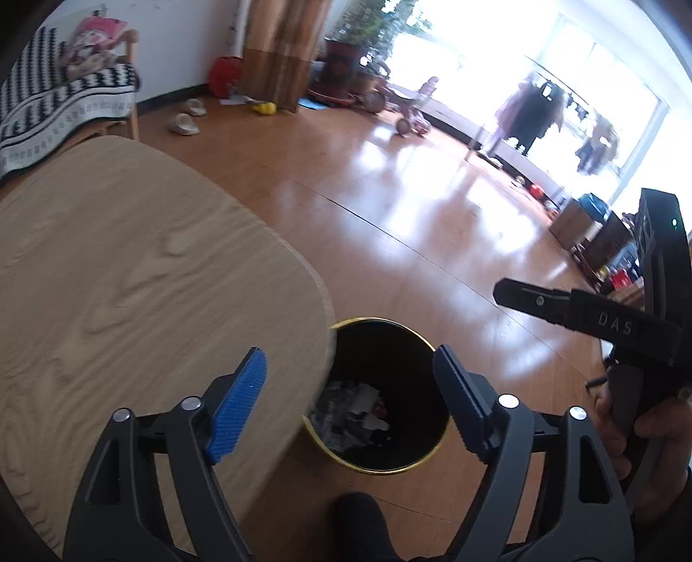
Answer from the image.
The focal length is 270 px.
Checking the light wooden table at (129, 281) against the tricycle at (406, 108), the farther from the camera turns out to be the tricycle.
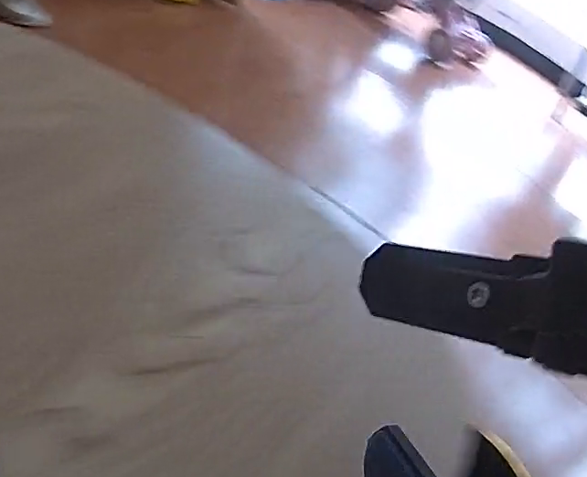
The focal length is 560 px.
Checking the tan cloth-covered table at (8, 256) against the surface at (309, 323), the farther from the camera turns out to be the surface at (309, 323).
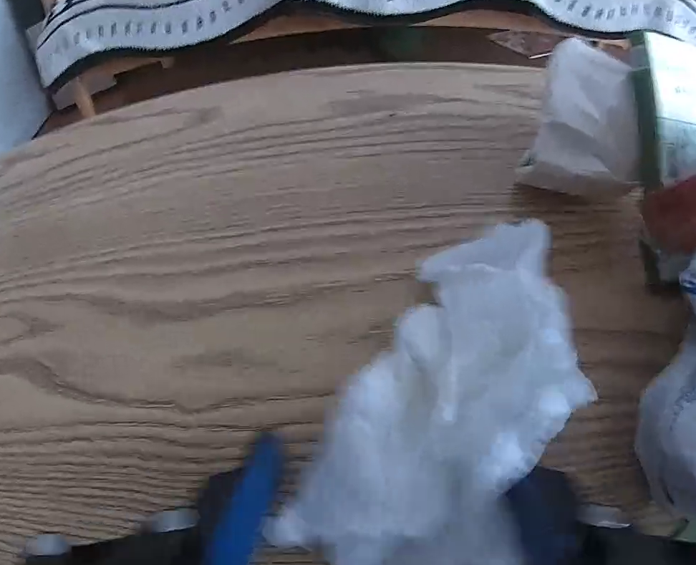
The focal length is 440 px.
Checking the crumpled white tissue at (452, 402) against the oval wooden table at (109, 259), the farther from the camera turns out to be the oval wooden table.
